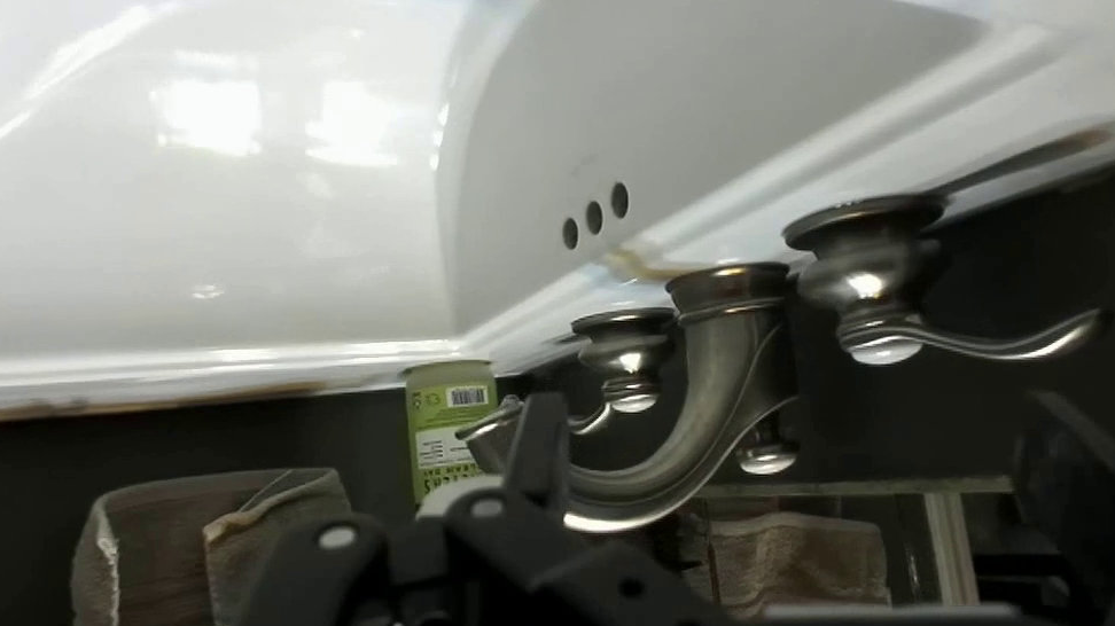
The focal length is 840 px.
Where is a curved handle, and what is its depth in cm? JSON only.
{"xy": [882, 344], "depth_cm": 32.4}
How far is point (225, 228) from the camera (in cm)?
46.6
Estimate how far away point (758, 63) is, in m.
0.28
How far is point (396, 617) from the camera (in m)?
0.11
